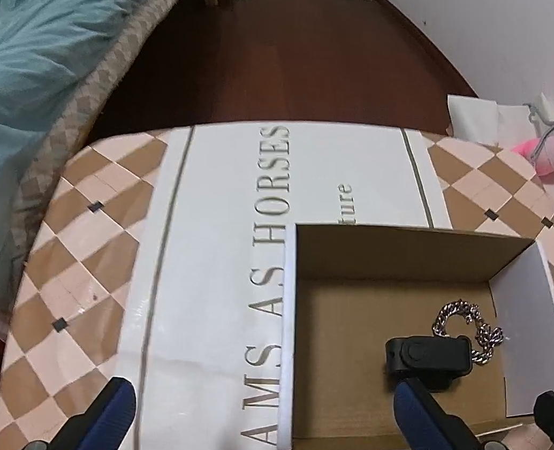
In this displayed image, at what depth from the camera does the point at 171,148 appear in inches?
12.88

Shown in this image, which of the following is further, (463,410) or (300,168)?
(300,168)

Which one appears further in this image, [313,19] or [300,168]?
[313,19]

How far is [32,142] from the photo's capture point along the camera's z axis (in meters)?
0.318

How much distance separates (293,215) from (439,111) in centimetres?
113.6

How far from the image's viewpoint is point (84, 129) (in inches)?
17.78

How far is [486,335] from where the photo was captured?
8.20 inches

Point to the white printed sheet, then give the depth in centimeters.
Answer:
(218, 254), 25.5 centimeters

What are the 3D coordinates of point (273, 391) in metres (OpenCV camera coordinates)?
(-0.002, 0.109, 0.197)

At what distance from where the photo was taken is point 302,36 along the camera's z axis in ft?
4.748

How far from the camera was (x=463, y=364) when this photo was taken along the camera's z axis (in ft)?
0.518

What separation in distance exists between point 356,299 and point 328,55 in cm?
137.6

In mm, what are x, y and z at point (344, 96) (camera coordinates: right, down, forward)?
(247, -481, 1133)

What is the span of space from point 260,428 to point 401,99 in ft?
4.083

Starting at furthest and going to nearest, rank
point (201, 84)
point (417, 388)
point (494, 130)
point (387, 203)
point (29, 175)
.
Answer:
point (201, 84) → point (494, 130) → point (29, 175) → point (387, 203) → point (417, 388)

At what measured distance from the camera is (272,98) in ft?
3.684

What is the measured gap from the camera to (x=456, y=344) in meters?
0.162
